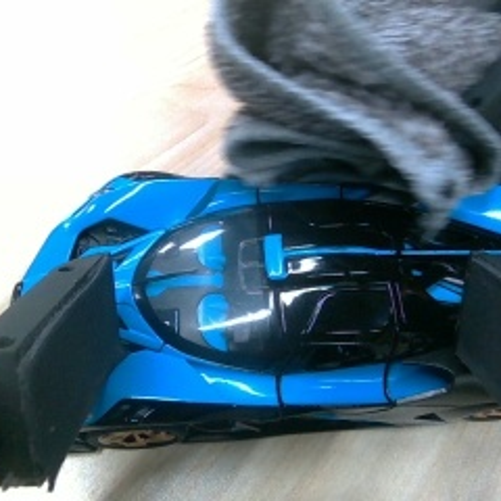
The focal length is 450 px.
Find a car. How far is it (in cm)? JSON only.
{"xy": [289, 287], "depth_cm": 10.1}
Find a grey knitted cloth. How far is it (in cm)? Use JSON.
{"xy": [347, 72], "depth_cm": 9.5}
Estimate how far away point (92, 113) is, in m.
0.169
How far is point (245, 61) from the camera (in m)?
0.099
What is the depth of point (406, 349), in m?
0.101
